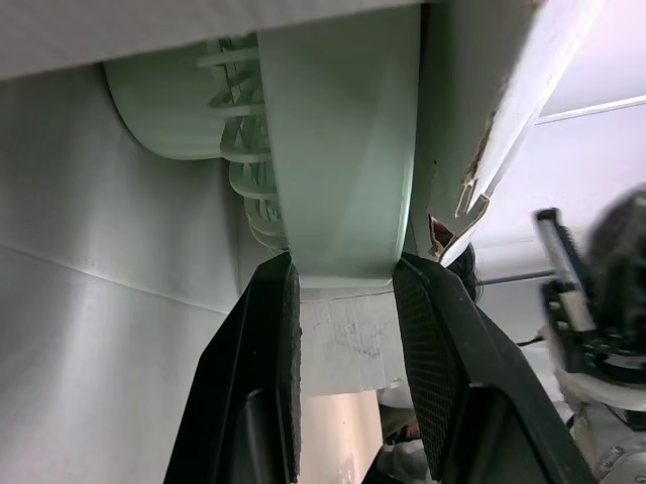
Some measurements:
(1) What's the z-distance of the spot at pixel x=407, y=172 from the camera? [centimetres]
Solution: 7.1
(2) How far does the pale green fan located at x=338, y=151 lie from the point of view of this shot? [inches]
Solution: 2.7
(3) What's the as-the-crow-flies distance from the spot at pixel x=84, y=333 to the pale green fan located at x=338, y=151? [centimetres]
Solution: 7.2
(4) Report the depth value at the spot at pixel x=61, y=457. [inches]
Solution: 3.2
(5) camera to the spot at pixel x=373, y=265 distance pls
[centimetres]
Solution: 8.7
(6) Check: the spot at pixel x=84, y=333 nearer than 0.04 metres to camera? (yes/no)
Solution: No
